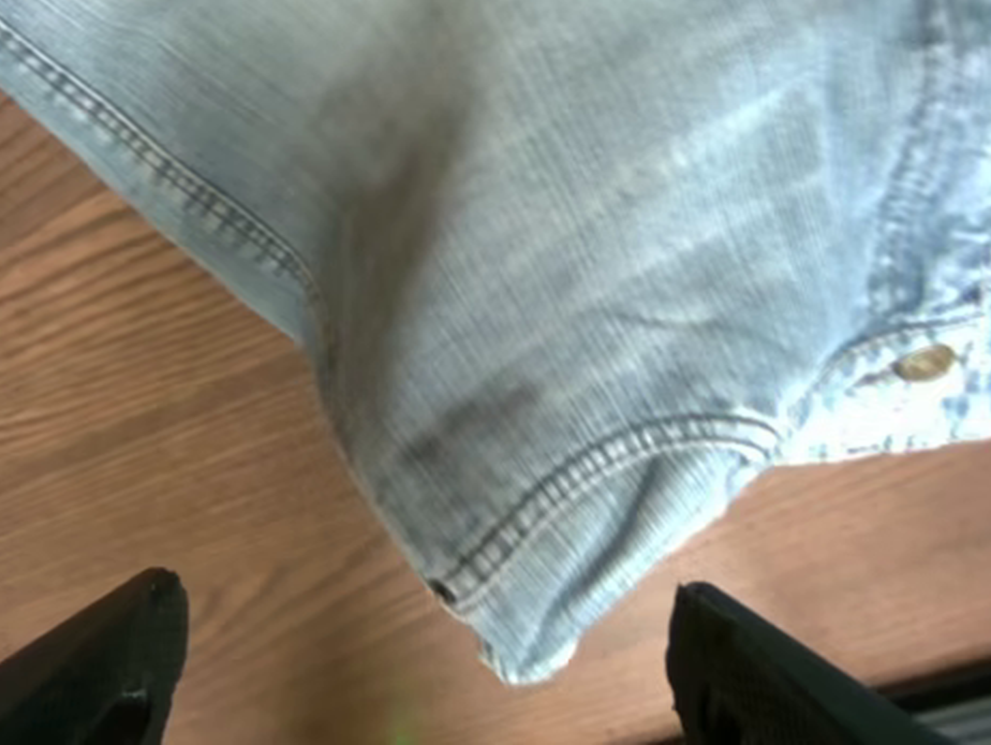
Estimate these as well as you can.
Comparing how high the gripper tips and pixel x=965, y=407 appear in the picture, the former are lower.
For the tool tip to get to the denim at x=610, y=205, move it 48 mm right, 28 mm up and 114 mm forward.
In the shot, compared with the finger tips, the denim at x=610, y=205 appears higher.
